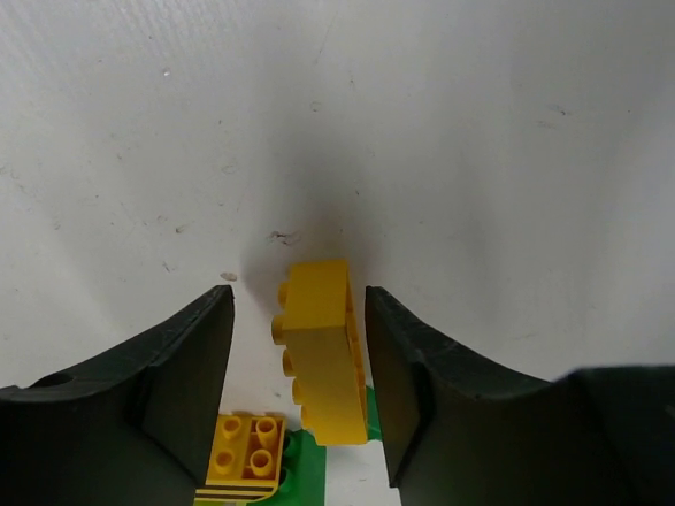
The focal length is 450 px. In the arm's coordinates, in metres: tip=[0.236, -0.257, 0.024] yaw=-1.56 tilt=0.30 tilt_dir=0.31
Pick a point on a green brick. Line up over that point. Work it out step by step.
Green brick: pixel (308, 460)
Going straight down, the gripper lands at: (296, 294)
Error right in the image ≈ 0.003 m
Error up in the image ≈ -0.102 m
Image right, in the arm's axes = (cos(yaw), sin(yaw)) = (cos(-1.56), sin(-1.56)) = (0.011, -1.000)
Image up, in the arm's axes = (-sin(yaw), cos(yaw)) = (1.000, 0.011)
Move = error right · image right + error up · image up = 0.003 · (0.011, -1.000) + (-0.102) · (1.000, 0.011) = (-0.102, -0.004) m
New position = tip + move = (0.236, -0.257) + (-0.102, -0.004) = (0.134, -0.261) m
Distance to move = √((-0.102)² + (-0.004)²) = 0.102 m
Lined up before moving (within 0.02 m)? 0.102 ≥ 0.02, so no
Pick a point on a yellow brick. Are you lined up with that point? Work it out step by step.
Yellow brick: pixel (320, 360)
Going straight down, the gripper lands at: (296, 294)
Error right in the image ≈ 0.009 m
Error up in the image ≈ -0.009 m
Image right, in the arm's axes = (cos(yaw), sin(yaw)) = (cos(-1.56), sin(-1.56)) = (0.011, -1.000)
Image up, in the arm's axes = (-sin(yaw), cos(yaw)) = (1.000, 0.011)
Move = error right · image right + error up · image up = 0.009 · (0.011, -1.000) + (-0.009) · (1.000, 0.011) = (-0.009, -0.009) m
New position = tip + move = (0.236, -0.257) + (-0.009, -0.009) = (0.227, -0.266) m
Distance to move = √((-0.009)² + (-0.009)²) = 0.013 m
Lined up (within 0.02 m)? 0.013 < 0.02, so yes
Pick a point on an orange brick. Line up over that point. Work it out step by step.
Orange brick: pixel (244, 446)
Going straight down, the gripper lands at: (296, 294)
Error right in the image ≈ -0.026 m
Error up in the image ≈ -0.089 m
Image right, in the arm's axes = (cos(yaw), sin(yaw)) = (cos(-1.56), sin(-1.56)) = (0.011, -1.000)
Image up, in the arm's axes = (-sin(yaw), cos(yaw)) = (1.000, 0.011)
Move = error right · image right + error up · image up = -0.026 · (0.011, -1.000) + (-0.089) · (1.000, 0.011) = (-0.089, 0.025) m
New position = tip + move = (0.236, -0.257) + (-0.089, 0.025) = (0.147, -0.232) m
Distance to move = √((-0.089)² + 0.025²) = 0.092 m
Lined up before moving (within 0.02 m)? 0.092 ≥ 0.02, so no
